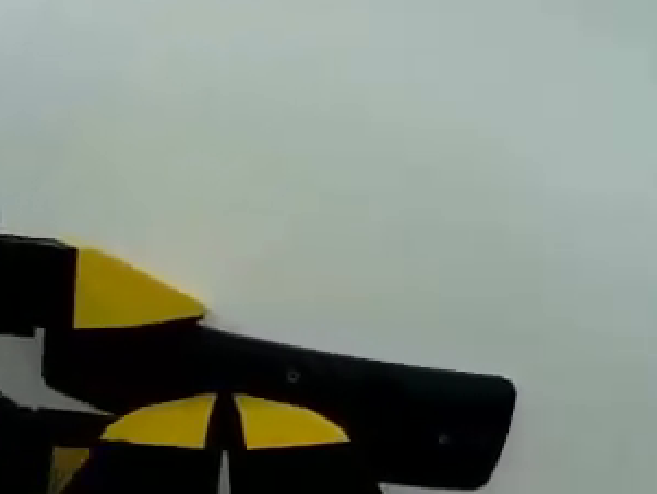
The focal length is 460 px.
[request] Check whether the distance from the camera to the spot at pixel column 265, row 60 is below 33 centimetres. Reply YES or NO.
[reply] YES.
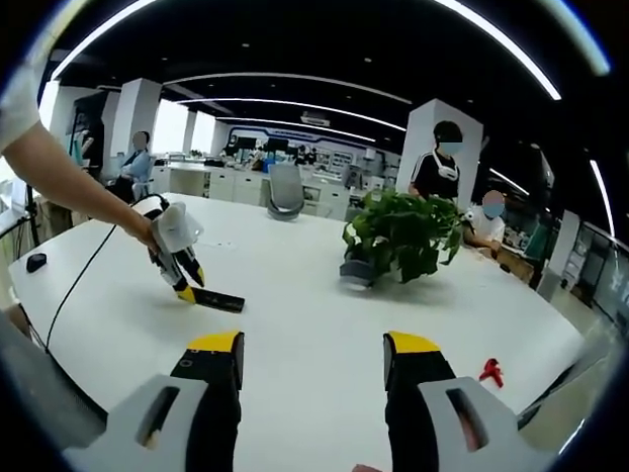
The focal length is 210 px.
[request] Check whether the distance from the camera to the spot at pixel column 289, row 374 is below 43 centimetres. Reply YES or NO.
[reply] YES.
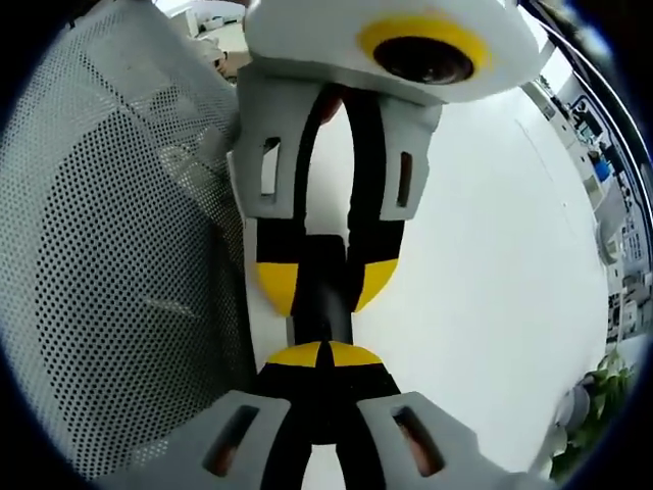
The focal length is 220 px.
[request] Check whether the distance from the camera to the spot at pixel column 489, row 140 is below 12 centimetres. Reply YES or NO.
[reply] NO.
